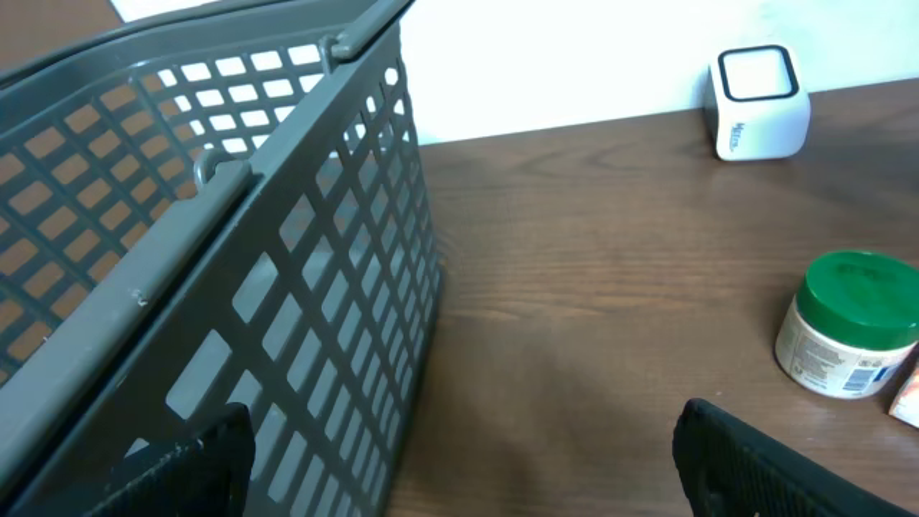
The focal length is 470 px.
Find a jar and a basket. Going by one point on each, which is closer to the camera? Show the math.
Jar: pixel (850, 328), depth ≈ 28.1 cm
Basket: pixel (218, 256), depth ≈ 12.7 cm
Comparison: 12.7 < 28.1
Closer to the camera: basket
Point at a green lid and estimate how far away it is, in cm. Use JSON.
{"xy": [859, 287], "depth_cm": 29.0}
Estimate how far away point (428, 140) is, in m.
0.70
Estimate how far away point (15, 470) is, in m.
0.09
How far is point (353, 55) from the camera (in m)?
0.21
